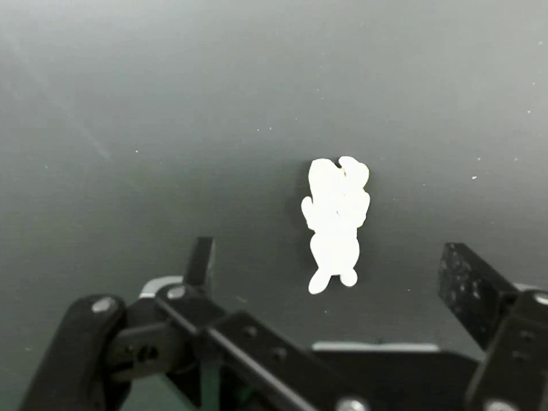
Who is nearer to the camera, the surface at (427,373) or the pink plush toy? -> not in view
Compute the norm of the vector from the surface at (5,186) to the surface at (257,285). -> about 212 millimeters
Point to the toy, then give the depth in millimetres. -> (335,219), 296 millimeters
